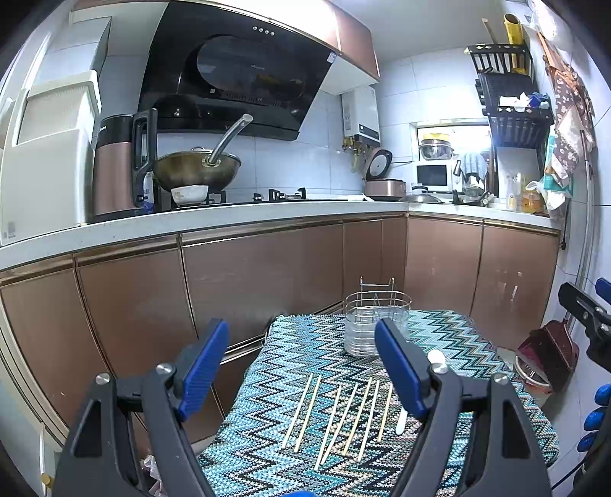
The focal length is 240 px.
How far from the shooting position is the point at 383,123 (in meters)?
1.69

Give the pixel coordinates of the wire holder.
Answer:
[375,325]

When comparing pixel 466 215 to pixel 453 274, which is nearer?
pixel 466 215

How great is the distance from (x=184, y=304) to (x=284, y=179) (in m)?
1.01

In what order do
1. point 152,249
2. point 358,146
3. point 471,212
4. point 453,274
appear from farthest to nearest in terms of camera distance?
point 358,146 → point 453,274 → point 471,212 → point 152,249

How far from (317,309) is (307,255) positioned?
8.15 inches

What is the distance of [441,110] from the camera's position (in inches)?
52.09

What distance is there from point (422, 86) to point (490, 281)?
158.7cm

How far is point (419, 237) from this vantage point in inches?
46.58

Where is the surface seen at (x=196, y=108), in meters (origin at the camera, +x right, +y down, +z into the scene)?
(-0.457, -0.644, 0.789)

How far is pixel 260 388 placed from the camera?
40.1 cm

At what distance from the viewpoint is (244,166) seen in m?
1.14

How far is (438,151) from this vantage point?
4.635ft

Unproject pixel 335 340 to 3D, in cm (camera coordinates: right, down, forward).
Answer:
(8.4, 21.0, 56.3)

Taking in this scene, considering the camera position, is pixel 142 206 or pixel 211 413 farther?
pixel 211 413

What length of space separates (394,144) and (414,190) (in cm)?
66.7

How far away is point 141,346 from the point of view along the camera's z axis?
0.43 metres

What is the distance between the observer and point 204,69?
0.59 m
